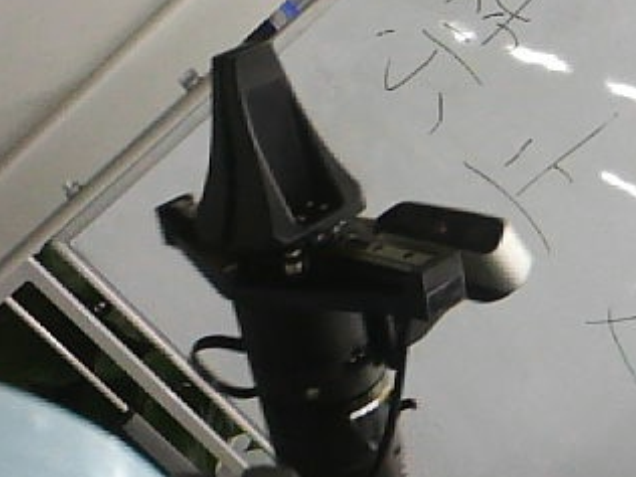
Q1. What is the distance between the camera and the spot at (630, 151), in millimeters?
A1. 1306 millimeters

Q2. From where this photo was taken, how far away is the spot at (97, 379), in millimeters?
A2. 1317 millimeters

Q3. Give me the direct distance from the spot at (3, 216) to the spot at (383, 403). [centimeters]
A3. 121.1 centimeters

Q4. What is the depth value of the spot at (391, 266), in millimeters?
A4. 383 millimeters

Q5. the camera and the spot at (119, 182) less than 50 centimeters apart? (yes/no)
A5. no

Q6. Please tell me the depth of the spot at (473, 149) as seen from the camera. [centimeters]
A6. 127.5 centimeters

